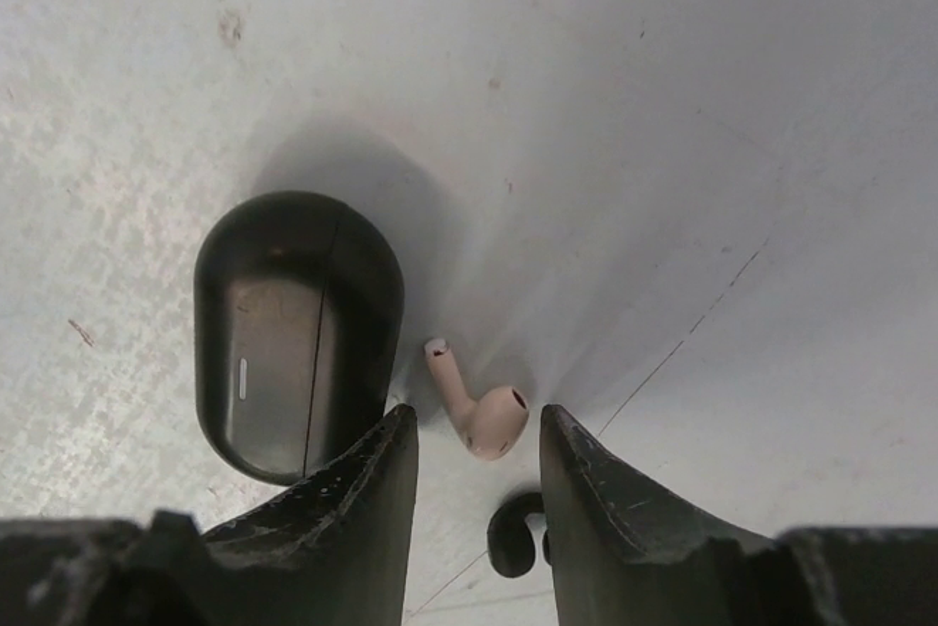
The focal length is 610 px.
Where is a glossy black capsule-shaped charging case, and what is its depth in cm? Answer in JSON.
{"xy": [295, 273], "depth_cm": 10.7}
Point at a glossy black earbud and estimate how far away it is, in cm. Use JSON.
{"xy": [510, 535], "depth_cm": 16.4}
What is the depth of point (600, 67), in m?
0.11
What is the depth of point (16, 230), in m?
0.12
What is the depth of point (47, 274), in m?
0.13
